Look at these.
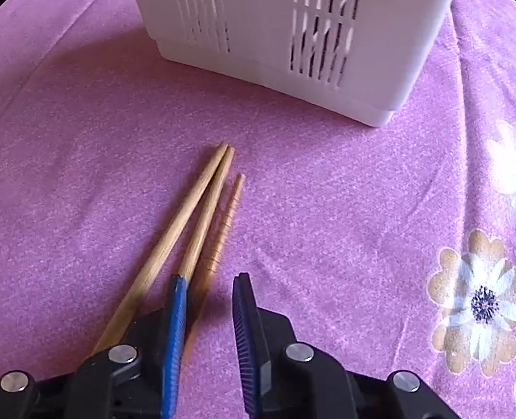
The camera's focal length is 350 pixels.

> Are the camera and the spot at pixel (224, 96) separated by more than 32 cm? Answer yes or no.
No
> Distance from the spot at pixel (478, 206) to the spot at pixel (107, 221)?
About 17.5 cm
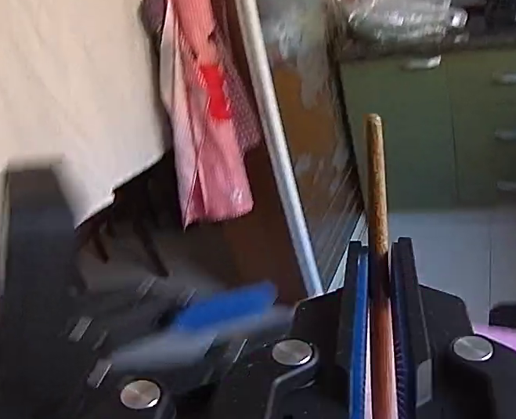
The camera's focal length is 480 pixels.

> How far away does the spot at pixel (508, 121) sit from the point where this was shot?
About 157.3 cm
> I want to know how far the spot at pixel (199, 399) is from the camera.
About 8.1 cm
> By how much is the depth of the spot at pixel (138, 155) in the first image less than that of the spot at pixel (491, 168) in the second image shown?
154.6 cm
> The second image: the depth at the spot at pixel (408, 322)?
About 8.7 cm
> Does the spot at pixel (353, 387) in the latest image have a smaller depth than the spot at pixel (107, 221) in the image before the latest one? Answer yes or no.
Yes
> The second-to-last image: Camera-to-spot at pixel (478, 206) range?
About 14.8 cm
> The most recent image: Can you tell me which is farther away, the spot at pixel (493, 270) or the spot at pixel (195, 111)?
The spot at pixel (493, 270)
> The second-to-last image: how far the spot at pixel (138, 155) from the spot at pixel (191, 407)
About 11.4 cm
